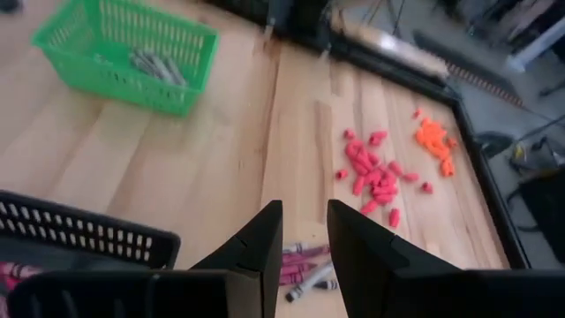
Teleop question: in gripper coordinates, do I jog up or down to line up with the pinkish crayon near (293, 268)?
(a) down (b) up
(a) down
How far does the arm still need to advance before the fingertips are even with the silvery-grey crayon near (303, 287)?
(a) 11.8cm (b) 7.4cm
(a) 11.8cm
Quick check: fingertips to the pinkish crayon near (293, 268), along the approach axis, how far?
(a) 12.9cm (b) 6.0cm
(a) 12.9cm
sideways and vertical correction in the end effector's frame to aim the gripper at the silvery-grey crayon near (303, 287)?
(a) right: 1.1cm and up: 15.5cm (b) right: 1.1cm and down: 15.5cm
(b) right: 1.1cm and down: 15.5cm
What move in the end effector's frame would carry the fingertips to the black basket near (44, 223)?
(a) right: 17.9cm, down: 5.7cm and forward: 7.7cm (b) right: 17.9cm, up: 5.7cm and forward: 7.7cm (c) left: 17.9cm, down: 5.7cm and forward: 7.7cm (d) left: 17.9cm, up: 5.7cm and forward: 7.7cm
(c) left: 17.9cm, down: 5.7cm and forward: 7.7cm
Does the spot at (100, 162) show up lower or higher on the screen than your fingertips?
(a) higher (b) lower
(a) higher
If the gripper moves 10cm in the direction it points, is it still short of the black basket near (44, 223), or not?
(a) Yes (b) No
(b) No
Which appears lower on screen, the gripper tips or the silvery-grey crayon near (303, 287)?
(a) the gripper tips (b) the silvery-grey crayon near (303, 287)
(b) the silvery-grey crayon near (303, 287)
